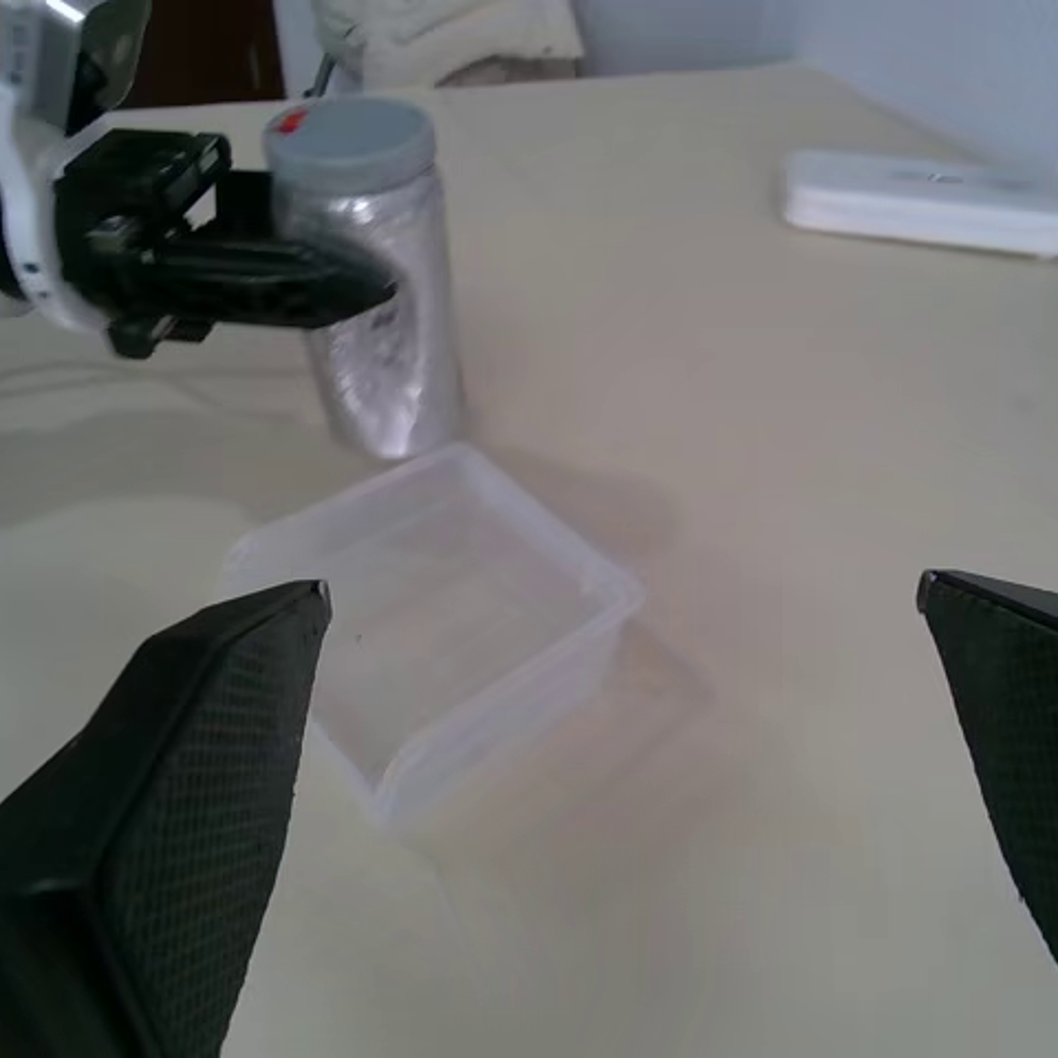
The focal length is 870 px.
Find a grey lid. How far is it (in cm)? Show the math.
Position in the image: (362, 144)
Edge pixels: (265, 145), (435, 145)
Apparent size = 435 - 265 = 170 px
True size ≈ 5.7 cm
Distance = focal length * true size / apparent size = 870 * 5.7 / 170 = 29.2 cm
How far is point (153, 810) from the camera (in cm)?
6.1
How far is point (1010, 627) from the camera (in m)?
0.085
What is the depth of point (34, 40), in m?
0.245
